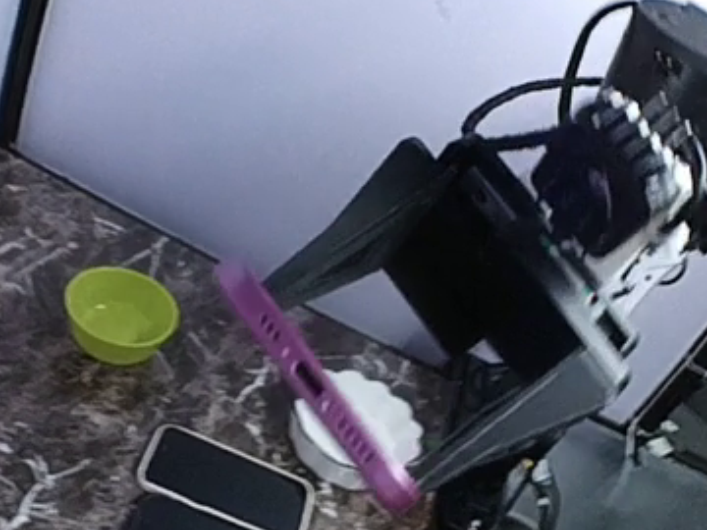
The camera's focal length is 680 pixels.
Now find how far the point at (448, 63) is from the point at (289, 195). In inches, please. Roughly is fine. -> Somewhere around 10in.
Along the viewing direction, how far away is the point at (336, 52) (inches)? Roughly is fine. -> The point at (336, 52) sits about 30in away.
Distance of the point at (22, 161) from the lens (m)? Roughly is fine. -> I'd estimate 0.83m.
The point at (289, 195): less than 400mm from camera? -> no
